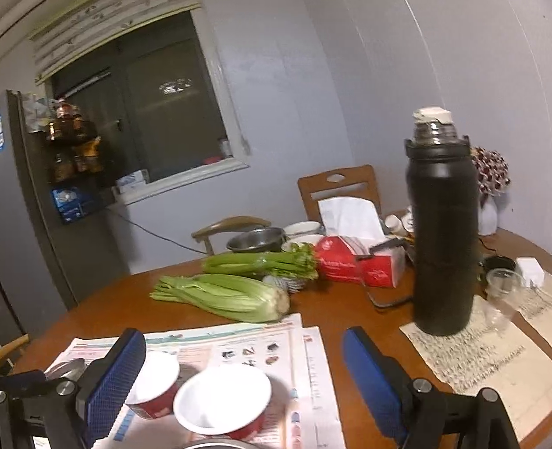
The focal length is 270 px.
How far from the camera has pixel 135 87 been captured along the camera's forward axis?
1400mm

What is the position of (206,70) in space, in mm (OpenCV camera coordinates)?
(-385, -948, 1400)

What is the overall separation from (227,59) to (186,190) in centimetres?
83.1

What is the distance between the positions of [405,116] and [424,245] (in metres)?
0.803

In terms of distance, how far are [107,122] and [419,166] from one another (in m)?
1.823

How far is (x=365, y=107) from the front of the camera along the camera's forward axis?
118.5 centimetres

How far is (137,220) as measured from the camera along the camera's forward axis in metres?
1.498

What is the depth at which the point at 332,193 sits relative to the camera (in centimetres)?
141.1

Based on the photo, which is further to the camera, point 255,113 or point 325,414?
point 255,113

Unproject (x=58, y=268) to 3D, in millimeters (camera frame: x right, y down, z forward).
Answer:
(-957, 170, 896)

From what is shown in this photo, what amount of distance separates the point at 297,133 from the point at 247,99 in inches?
13.50

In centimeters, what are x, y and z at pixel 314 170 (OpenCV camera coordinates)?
(22.6, -31.7, 155.1)

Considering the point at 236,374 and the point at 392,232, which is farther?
the point at 392,232

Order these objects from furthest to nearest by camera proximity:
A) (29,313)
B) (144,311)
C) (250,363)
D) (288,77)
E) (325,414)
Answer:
(288,77) > (29,313) > (144,311) > (250,363) > (325,414)

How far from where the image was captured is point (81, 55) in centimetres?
119.1

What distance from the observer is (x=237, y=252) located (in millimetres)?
687

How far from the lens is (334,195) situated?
4.642ft

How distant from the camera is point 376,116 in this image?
43.90 inches

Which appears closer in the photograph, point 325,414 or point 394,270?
point 325,414

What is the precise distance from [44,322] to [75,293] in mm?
253

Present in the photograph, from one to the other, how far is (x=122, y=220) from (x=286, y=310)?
56.22 inches

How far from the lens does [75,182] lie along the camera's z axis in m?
1.110

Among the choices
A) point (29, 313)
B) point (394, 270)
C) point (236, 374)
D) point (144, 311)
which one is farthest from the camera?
point (29, 313)
